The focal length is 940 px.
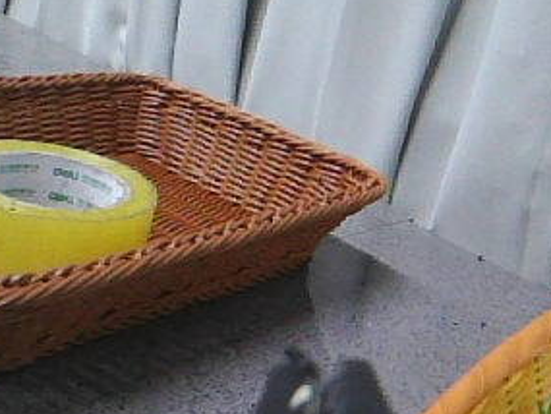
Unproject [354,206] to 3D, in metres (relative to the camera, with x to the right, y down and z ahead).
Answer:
(0.048, -0.001, 0.576)

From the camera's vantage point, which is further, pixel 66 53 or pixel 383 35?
pixel 66 53

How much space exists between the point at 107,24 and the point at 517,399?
26.55 inches

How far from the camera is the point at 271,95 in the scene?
2.775 feet

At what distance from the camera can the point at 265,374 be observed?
0.489 meters

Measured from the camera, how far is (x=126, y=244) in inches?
18.64

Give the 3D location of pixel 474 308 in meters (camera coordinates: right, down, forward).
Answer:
(0.133, 0.068, 0.631)

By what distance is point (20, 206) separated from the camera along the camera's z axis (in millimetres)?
456

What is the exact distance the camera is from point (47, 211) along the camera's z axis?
45.5 centimetres

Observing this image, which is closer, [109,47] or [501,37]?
[501,37]

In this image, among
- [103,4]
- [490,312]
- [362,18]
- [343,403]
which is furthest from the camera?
[103,4]

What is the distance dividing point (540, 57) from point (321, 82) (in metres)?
0.209

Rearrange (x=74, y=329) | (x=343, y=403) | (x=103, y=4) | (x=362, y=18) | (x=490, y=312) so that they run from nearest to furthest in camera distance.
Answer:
(x=343, y=403), (x=74, y=329), (x=490, y=312), (x=362, y=18), (x=103, y=4)

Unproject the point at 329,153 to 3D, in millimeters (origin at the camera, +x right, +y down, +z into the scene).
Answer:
(37, -36, 638)

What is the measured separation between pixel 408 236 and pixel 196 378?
298 mm

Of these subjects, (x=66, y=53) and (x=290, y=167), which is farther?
(x=66, y=53)

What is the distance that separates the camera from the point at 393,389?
507 mm

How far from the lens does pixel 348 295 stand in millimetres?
603

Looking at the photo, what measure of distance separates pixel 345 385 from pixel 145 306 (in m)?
0.394

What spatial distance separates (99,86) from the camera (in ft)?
2.265

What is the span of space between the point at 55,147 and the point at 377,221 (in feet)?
0.949

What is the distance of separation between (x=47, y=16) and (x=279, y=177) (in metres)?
0.487

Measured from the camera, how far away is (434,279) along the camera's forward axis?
66.0 centimetres
